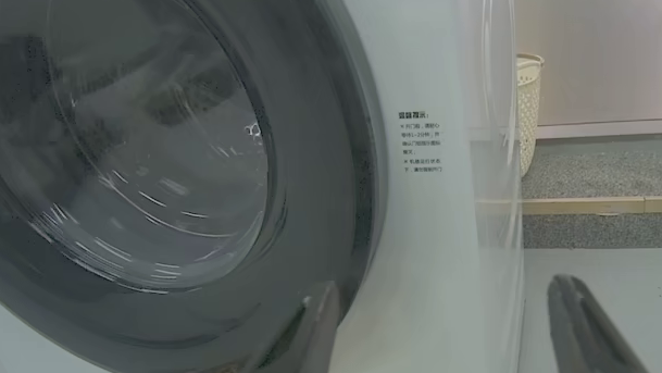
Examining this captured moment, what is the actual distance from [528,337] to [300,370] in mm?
857

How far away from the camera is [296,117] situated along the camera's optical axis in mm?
396

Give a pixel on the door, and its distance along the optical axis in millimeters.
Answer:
[110, 121], 552 millimeters

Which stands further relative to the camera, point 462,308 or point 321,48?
point 462,308

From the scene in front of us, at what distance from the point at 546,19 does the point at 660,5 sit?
264 mm

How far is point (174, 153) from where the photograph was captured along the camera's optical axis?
54.1 centimetres

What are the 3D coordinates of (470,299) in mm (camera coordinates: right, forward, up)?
(116, 440, -95)

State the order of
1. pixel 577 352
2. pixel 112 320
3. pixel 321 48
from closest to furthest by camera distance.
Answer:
pixel 577 352
pixel 321 48
pixel 112 320

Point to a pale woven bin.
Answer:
[527, 106]

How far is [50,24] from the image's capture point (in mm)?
517

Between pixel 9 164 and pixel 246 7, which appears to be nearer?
pixel 246 7

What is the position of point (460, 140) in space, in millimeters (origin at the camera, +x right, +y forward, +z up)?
(93, 387, 34)

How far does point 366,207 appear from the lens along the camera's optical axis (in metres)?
0.390

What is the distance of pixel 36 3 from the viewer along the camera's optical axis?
503 millimetres

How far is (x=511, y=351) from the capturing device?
2.035 feet

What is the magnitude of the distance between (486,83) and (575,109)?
0.997 meters

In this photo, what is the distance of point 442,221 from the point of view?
41.9 centimetres

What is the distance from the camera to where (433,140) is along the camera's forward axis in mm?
395

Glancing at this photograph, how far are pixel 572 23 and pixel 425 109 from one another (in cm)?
105.3
